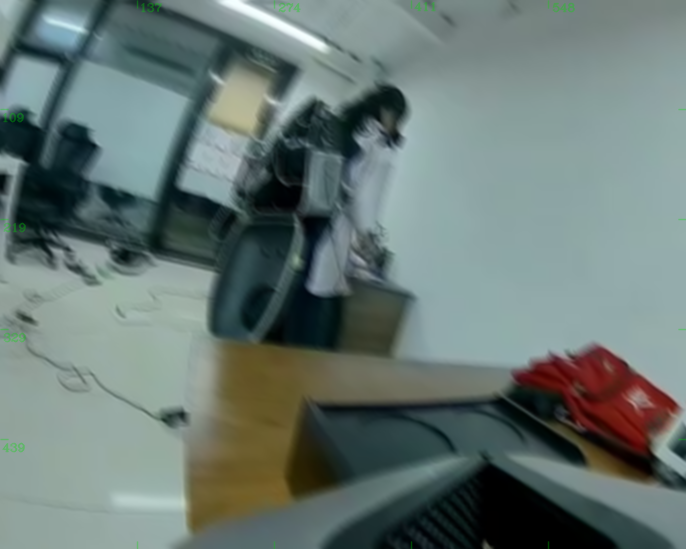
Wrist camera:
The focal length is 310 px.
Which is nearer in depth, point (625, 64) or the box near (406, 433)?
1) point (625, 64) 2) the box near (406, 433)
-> 2
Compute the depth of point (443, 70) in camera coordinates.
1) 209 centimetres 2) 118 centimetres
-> 1
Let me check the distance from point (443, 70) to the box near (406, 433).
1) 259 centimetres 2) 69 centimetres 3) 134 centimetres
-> 1
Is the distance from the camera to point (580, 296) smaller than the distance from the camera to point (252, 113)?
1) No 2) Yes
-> 2
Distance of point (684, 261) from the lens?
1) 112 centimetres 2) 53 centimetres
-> 2
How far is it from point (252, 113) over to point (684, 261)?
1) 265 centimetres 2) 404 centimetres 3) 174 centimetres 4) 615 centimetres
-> 2
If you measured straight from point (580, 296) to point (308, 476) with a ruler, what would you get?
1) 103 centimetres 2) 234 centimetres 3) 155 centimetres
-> 1
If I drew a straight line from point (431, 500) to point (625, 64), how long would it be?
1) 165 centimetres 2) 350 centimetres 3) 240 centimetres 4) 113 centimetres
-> 1
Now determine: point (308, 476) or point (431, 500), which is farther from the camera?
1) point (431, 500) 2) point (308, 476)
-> 2
